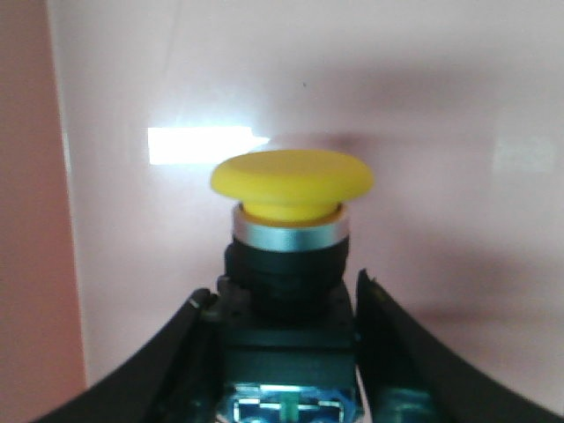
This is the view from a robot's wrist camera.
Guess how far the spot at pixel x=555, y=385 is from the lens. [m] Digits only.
0.192
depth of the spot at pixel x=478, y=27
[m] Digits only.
0.167
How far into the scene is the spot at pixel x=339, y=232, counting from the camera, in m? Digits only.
0.097
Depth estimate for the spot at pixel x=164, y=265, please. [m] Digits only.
0.189
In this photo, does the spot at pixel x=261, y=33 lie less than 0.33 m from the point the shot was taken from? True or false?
true
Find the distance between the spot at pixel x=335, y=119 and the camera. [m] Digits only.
0.175
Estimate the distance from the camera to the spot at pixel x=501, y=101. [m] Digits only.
0.172
